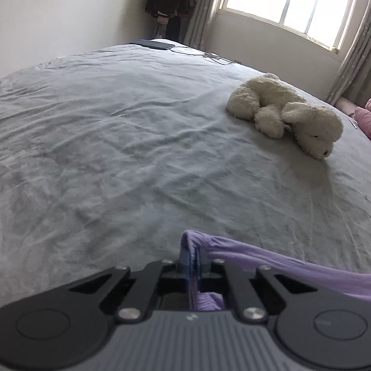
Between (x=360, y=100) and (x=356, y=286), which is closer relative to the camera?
(x=356, y=286)

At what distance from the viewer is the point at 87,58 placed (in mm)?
694

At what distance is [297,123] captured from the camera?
401 mm

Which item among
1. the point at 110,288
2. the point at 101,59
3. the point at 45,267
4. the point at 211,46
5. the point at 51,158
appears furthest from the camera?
the point at 211,46

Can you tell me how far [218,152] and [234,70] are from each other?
846mm

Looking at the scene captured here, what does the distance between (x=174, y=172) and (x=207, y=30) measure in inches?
89.68

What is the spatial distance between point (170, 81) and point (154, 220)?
0.487 m

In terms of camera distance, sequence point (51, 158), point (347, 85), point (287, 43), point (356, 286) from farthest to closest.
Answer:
point (287, 43) > point (347, 85) > point (51, 158) > point (356, 286)

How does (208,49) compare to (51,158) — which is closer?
(51,158)

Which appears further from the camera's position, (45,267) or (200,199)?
(200,199)

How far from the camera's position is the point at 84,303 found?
2.33 inches

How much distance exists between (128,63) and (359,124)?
1273 mm

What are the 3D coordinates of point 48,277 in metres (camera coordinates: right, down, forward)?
(-0.115, 0.074, 0.138)

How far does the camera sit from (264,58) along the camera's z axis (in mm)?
1887

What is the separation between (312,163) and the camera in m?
0.385

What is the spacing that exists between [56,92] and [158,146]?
32.9 centimetres

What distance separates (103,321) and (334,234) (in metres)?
0.313

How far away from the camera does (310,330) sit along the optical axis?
0.147 ft

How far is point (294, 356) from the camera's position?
0.037 meters

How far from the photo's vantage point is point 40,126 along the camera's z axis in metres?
0.295

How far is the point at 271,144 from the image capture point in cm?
39.1

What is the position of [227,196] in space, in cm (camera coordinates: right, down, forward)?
(5.1, 1.3, 25.6)

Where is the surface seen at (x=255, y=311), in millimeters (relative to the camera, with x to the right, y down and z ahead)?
(23, 41, 58)
